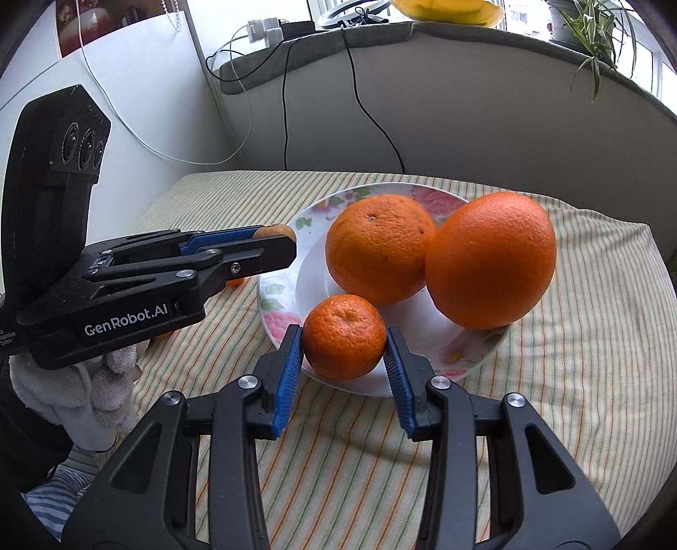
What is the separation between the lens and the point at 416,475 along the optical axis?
0.335 ft

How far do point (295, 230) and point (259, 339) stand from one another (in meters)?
0.092

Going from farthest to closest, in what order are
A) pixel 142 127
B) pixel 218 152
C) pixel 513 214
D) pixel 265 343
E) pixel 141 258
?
pixel 218 152, pixel 142 127, pixel 265 343, pixel 141 258, pixel 513 214

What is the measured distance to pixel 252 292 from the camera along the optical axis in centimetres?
21.4

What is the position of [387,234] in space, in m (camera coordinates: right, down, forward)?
(0.026, -0.018, 0.140)

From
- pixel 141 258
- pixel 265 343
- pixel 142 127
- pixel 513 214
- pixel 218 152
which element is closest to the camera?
pixel 513 214

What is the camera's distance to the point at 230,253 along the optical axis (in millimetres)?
121

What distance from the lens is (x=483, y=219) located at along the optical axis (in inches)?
3.97

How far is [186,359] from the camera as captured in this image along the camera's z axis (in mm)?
176

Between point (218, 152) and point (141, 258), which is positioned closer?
point (141, 258)

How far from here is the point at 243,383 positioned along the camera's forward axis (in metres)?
0.074

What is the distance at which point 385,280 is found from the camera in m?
0.141

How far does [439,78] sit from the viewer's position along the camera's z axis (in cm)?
30.2

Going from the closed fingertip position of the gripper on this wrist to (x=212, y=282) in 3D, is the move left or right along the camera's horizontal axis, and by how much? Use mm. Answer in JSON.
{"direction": "left", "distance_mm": 53}

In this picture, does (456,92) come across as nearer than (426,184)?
No

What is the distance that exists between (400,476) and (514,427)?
0.087 meters

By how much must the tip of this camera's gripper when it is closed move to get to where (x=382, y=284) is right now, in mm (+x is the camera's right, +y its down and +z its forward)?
(22, -27, 14)

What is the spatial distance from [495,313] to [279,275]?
0.467ft

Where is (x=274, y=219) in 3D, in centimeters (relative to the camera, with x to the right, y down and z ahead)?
(-7.2, -5.3, 27.8)

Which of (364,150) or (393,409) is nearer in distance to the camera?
(393,409)

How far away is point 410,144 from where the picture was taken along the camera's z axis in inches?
16.39

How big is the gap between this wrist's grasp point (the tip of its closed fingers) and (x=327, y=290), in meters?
0.067

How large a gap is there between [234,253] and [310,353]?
0.060m

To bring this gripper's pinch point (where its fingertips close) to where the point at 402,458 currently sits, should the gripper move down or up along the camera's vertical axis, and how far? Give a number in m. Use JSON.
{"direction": "down", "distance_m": 0.066}

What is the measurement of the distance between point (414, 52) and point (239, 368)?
0.454 meters

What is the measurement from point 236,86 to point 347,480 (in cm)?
62.9

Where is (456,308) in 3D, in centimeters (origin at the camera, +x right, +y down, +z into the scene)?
(5.4, 1.9, 11.1)
